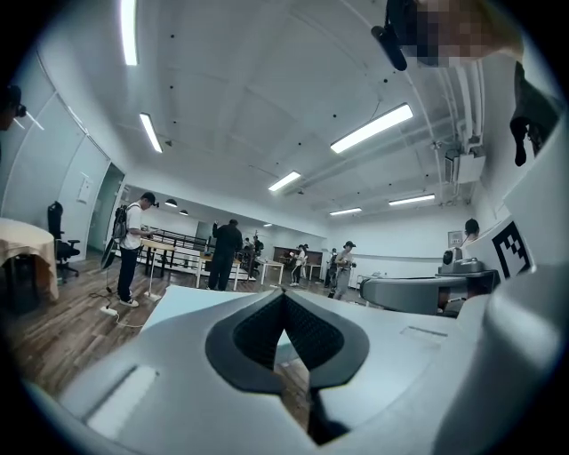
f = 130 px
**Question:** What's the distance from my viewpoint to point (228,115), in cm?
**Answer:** 223.6 cm

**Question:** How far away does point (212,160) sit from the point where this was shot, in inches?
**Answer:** 147.4 in

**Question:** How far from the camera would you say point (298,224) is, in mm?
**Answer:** 5586 mm

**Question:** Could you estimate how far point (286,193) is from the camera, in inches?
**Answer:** 201.0 in

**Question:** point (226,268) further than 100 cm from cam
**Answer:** yes

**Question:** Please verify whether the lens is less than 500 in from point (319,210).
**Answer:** yes

